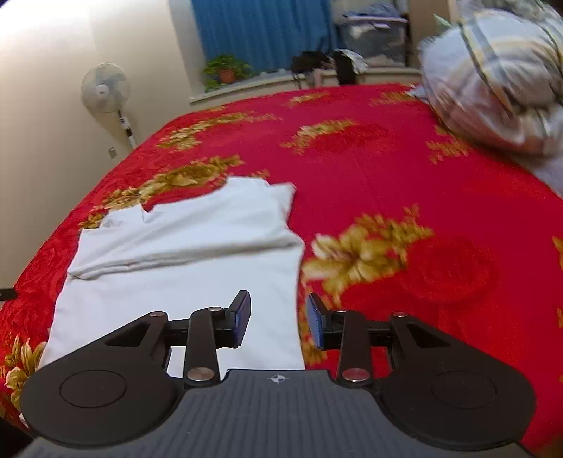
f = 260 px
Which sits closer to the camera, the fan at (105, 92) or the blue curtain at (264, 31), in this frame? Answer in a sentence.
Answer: Between the fan at (105, 92) and the blue curtain at (264, 31), the one that comes first in depth is the fan.
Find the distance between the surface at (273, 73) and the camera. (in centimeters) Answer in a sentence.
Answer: In camera coordinates, the surface at (273, 73) has a depth of 219.8 cm.
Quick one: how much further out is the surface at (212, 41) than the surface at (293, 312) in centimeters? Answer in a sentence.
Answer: The distance from the camera to the surface at (212, 41) exceeds that to the surface at (293, 312) by 171.8 cm.
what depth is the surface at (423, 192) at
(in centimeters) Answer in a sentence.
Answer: The depth of the surface at (423, 192) is 45.3 cm.
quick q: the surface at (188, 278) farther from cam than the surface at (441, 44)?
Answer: No.
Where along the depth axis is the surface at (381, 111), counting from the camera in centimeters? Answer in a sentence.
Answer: The picture puts the surface at (381, 111) at a depth of 90.3 cm.
